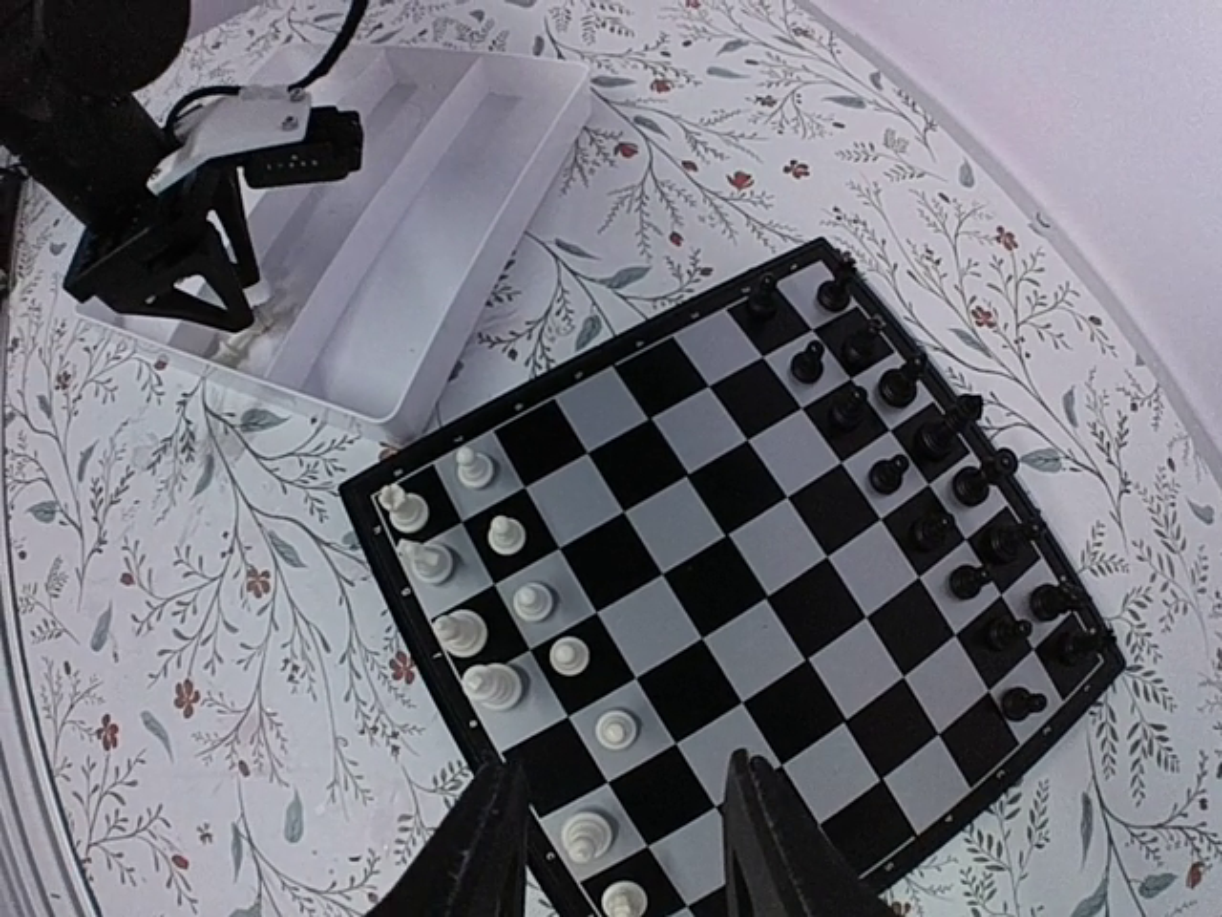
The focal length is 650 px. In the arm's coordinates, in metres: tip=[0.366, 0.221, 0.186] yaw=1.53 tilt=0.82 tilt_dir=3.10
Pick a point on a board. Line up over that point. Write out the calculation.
Board: at (753, 597)
Going straight down, the gripper lands at: (621, 734)
Gap right in the image ≈ 0.056 m
Gap up in the image ≈ 0.054 m
Image right, in the arm's axes = (cos(yaw), sin(yaw)) = (cos(1.53), sin(1.53)) = (0.041, 0.999)
Image up, in the arm's axes = (-sin(yaw), cos(yaw)) = (-0.999, 0.041)
Move = gap right × image right + gap up × image up = 0.056 × (0.041, 0.999) + 0.054 × (-0.999, 0.041) = (-0.052, 0.058) m
Target = tip + move = (0.366, 0.221) + (-0.052, 0.058) = (0.314, 0.279) m
Length of the move = √((-0.052)² + 0.058²) = 0.078 m
Lined up before the move (within 0.02 m)? 0.078 ≥ 0.02, so no
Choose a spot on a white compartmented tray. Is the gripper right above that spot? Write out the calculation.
White compartmented tray: at (384, 258)
Going straight down, the gripper lands at: (621, 734)
Gap right in the image ≈ -0.131 m
Gap up in the image ≈ 0.249 m
Image right, in the arm's axes = (cos(yaw), sin(yaw)) = (cos(1.53), sin(1.53)) = (0.041, 0.999)
Image up, in the arm's axes = (-sin(yaw), cos(yaw)) = (-0.999, 0.041)
Move = gap right × image right + gap up × image up = -0.131 × (0.041, 0.999) + 0.249 × (-0.999, 0.041) = (-0.254, -0.121) m
Target = tip + move = (0.366, 0.221) + (-0.254, -0.121) = (0.112, 0.100) m
Length of the move = √((-0.254)² + (-0.121)²) = 0.281 m
Lined up (within 0.02 m)? 0.281 ≥ 0.02, so no
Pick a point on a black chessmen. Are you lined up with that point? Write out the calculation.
Black chessmen: at (974, 482)
Going straight down, the gripper lands at: (621, 734)
Gap right in the image ≈ 0.165 m
Gap up in the image ≈ 0.098 m
Image right, in the arm's axes = (cos(yaw), sin(yaw)) = (cos(1.53), sin(1.53)) = (0.041, 0.999)
Image up, in the arm's axes = (-sin(yaw), cos(yaw)) = (-0.999, 0.041)
Move = gap right × image right + gap up × image up = 0.165 × (0.041, 0.999) + 0.098 × (-0.999, 0.041) = (-0.091, 0.169) m
Target = tip + move = (0.366, 0.221) + (-0.091, 0.169) = (0.275, 0.390) m
Length of the move = √((-0.091)² + 0.169²) = 0.192 m
Lined up (within 0.02 m)? 0.192 ≥ 0.02, so no
